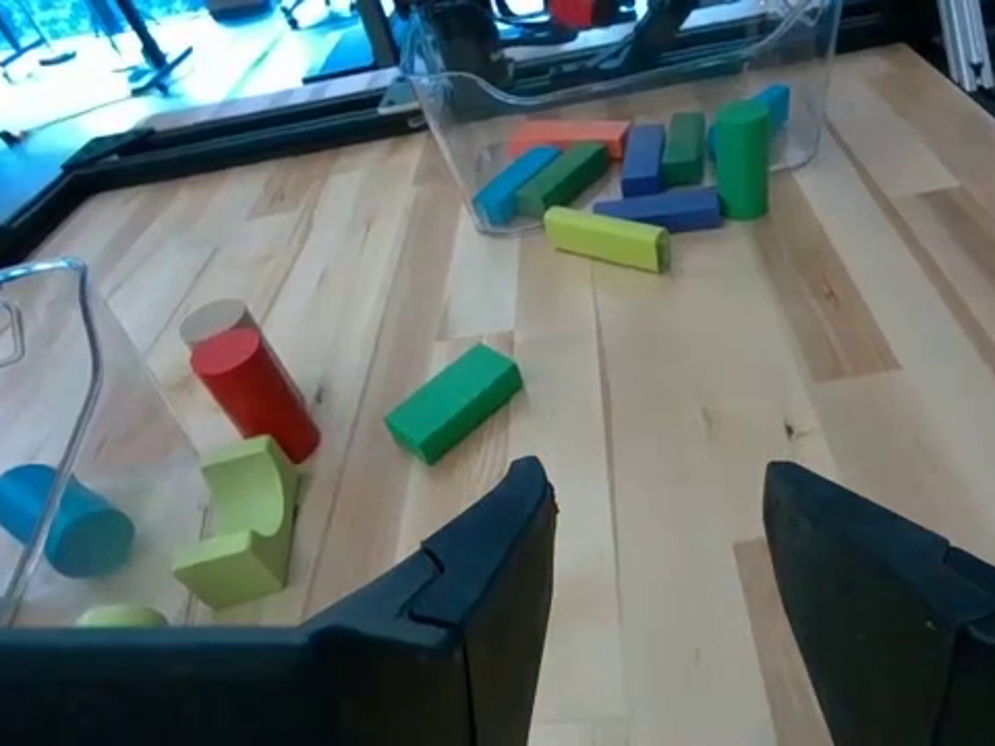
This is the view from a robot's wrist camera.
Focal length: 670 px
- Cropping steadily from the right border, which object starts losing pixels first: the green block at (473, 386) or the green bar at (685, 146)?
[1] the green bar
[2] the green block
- 1
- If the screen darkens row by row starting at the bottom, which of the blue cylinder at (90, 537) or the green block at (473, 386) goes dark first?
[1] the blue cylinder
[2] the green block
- 1
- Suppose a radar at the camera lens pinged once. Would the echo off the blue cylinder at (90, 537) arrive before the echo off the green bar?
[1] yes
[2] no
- 1
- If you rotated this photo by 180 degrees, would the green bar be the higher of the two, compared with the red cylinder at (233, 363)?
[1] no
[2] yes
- 1
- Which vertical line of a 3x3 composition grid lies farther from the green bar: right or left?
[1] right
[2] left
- 2
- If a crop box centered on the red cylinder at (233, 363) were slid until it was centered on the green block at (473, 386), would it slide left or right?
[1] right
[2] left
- 1
